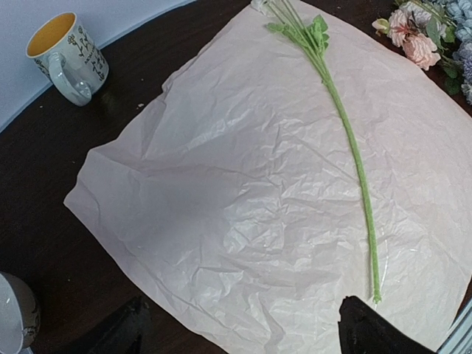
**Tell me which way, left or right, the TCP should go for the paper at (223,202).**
left

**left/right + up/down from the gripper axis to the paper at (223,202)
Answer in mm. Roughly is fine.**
left 23 millimetres, down 44 millimetres

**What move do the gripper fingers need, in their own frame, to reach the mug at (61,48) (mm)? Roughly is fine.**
left 229 millimetres, up 151 millimetres, forward 206 millimetres

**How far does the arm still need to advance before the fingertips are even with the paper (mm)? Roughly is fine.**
178 millimetres

